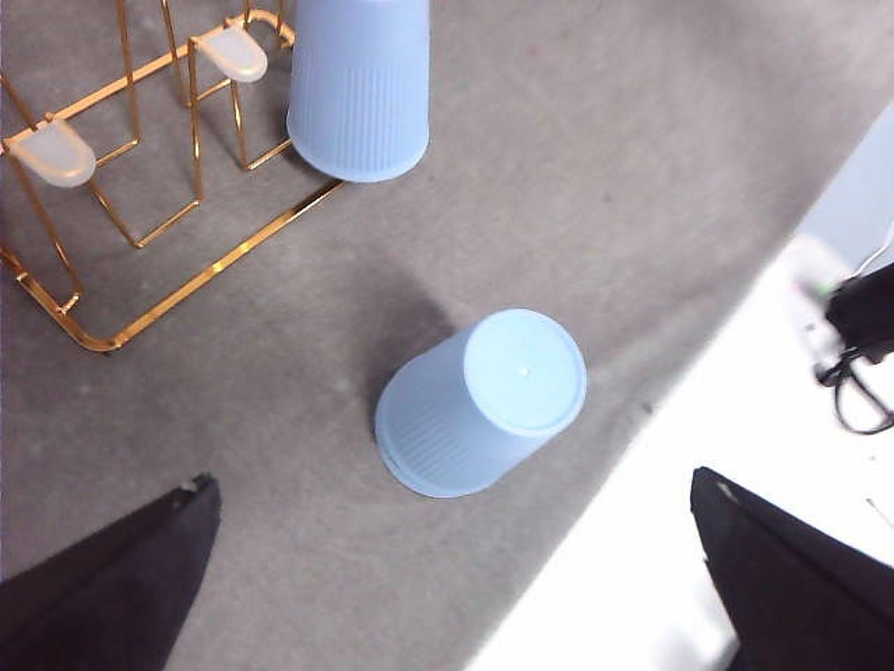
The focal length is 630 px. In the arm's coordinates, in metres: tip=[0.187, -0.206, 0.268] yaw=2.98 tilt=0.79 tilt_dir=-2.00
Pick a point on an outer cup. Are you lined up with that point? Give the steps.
Outer cup: at (472, 406)
Going straight down, the gripper lands at: (340, 563)
Error right in the image: about 0.038 m
Error up in the image: about 0.054 m
Image right, in the arm's axes = (cos(yaw), sin(yaw)) = (cos(2.98), sin(2.98)) = (-0.987, 0.161)
Image up, in the arm's axes = (-sin(yaw), cos(yaw)) = (-0.161, -0.987)
Move = error right * image right + error up * image up = 0.038 * (-0.987, 0.161) + 0.054 * (-0.161, -0.987) = (-0.046, -0.047) m
New position = tip + move = (0.187, -0.206) + (-0.046, -0.047) = (0.141, -0.253) m
Distance to move = sqrt((-0.046)^2 + (-0.047)^2) = 0.066 m
Lined up (within 0.02 m)? 0.066 >= 0.02, so no
